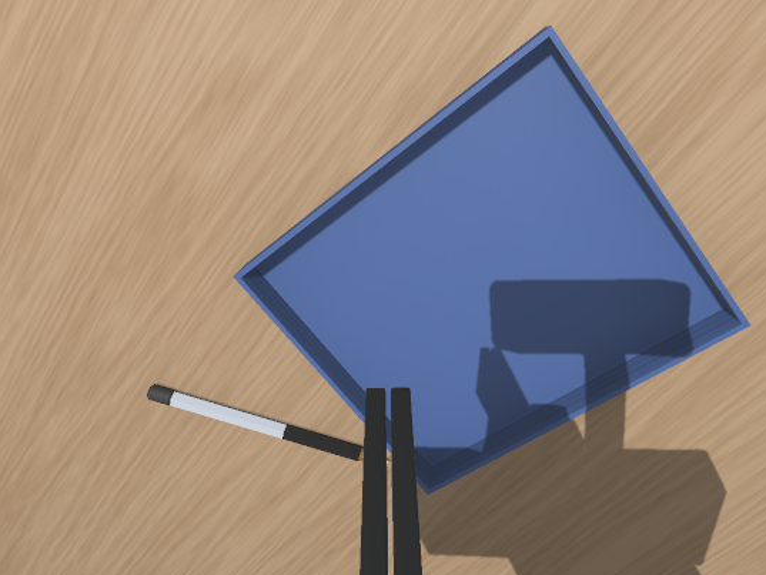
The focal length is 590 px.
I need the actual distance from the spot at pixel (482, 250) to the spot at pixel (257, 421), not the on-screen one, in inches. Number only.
5.3
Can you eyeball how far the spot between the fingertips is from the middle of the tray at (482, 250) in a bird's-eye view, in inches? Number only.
1.2
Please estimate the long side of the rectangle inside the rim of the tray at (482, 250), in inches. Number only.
5.7
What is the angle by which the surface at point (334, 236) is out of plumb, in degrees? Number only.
90
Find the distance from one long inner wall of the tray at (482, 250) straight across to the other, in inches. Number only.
4.9
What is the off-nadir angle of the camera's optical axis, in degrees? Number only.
25
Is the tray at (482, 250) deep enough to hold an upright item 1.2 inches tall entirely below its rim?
Nope
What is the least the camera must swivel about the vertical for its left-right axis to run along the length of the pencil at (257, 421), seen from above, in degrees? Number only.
14
